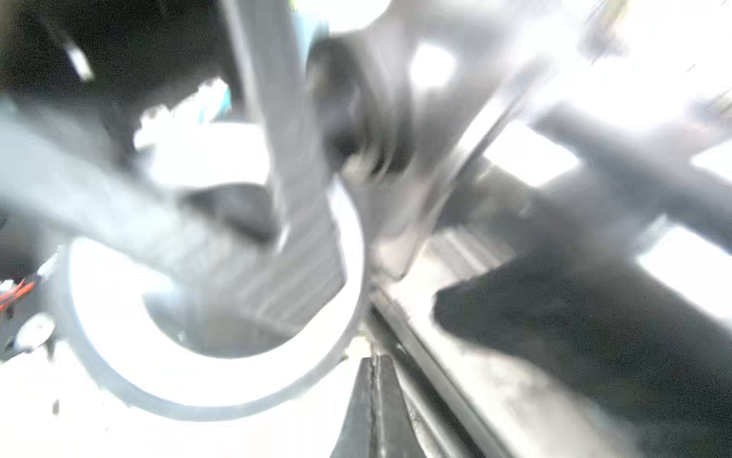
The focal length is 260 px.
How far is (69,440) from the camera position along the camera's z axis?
0.21 meters

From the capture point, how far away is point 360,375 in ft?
0.28

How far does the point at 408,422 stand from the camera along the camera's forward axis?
0.218 ft

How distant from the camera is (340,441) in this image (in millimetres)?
62
